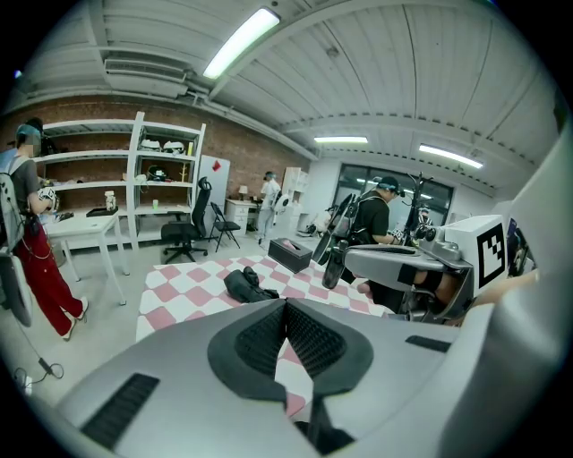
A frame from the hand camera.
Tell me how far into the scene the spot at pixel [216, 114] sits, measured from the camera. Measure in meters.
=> 2.106 meters
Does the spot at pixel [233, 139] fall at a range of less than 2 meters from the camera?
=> nope
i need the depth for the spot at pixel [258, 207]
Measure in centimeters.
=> 347.4 centimeters
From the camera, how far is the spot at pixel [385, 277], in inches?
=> 4.6 inches
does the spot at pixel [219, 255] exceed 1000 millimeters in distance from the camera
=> yep
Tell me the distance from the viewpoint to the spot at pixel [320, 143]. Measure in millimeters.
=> 3845 millimeters
